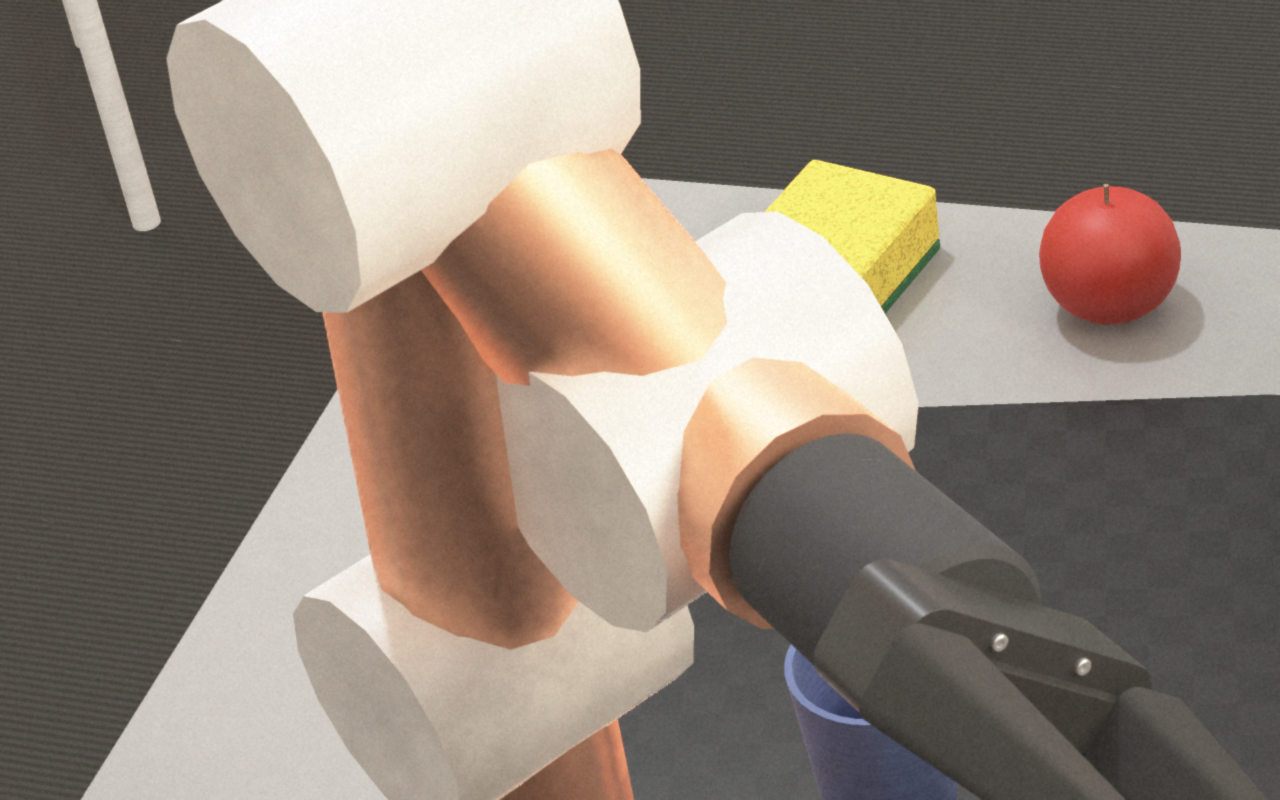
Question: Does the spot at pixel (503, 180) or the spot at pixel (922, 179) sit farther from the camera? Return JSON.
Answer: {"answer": "spot at pixel (922, 179)"}

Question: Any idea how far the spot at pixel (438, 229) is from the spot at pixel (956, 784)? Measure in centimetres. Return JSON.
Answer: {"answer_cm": 41.4}

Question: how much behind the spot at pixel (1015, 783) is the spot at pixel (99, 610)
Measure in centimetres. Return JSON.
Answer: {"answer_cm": 184.9}

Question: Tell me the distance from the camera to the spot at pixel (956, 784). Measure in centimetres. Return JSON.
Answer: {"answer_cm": 118.9}

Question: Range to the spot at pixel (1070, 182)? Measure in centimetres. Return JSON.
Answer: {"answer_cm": 289.3}

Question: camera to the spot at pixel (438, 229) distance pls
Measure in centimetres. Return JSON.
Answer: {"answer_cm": 87.2}

